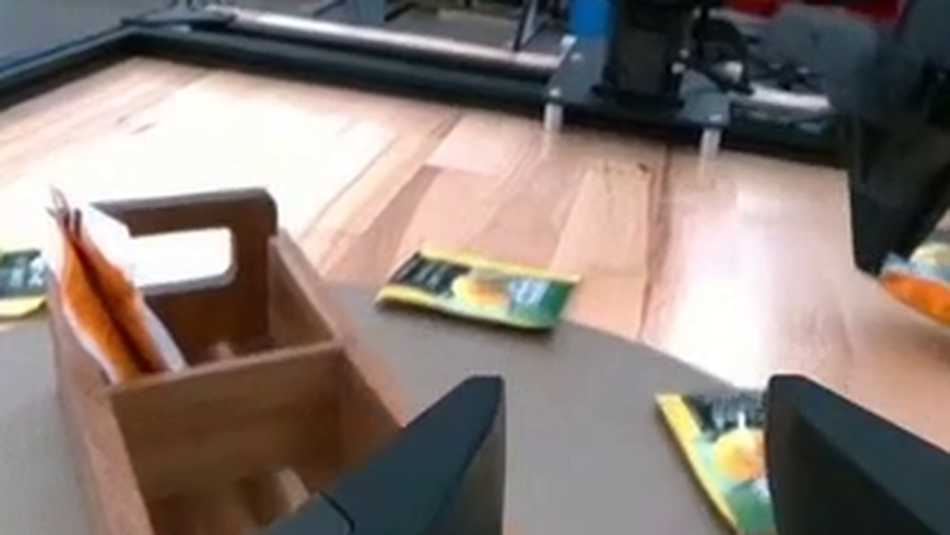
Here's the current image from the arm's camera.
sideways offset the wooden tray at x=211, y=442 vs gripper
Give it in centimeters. 10.5 left
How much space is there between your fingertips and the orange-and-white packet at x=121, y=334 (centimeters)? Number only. 20.0
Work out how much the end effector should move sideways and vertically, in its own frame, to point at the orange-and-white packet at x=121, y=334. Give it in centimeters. 13.1 left / 5.3 down
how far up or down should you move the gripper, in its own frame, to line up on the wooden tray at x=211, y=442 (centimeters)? 8.1 down
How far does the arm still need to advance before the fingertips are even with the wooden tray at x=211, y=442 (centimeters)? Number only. 13.1
